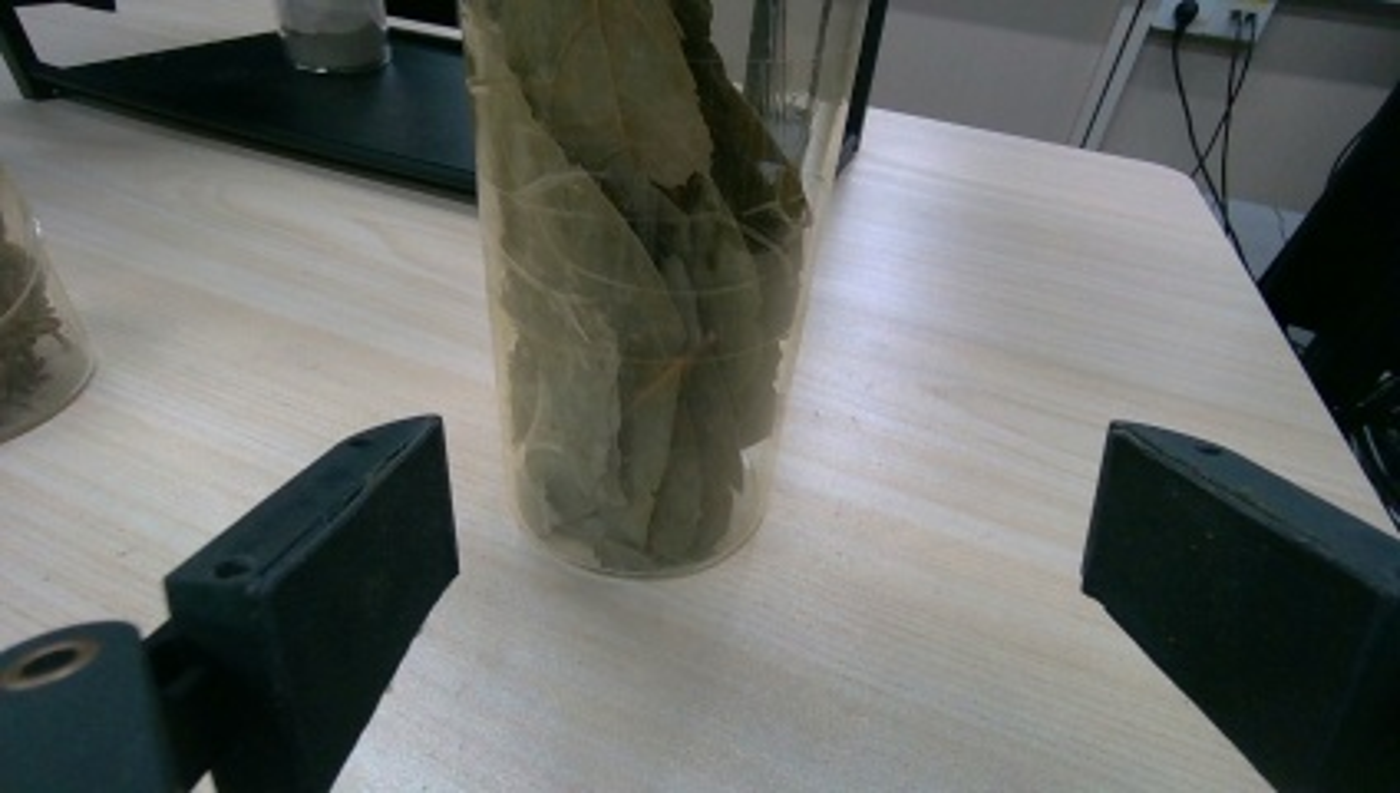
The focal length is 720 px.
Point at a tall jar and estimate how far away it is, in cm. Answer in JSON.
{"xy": [645, 282], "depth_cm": 12.1}
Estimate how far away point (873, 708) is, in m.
0.140
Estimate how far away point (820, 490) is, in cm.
18.8
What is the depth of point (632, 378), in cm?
13.1
